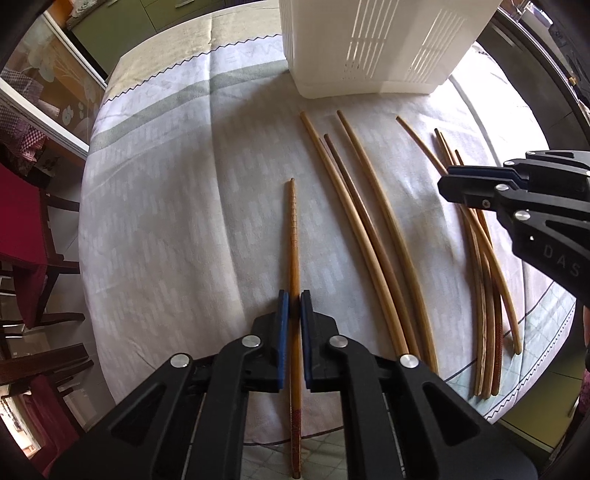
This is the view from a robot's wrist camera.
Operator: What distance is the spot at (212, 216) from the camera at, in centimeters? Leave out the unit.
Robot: 13.5
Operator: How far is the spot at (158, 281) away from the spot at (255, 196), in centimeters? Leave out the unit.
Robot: 8.6
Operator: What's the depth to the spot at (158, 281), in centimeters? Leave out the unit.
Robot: 13.0
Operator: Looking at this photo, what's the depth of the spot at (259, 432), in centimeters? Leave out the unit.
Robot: 11.5
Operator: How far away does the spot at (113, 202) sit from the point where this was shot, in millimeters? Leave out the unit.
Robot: 138
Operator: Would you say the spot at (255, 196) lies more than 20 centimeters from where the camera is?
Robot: No
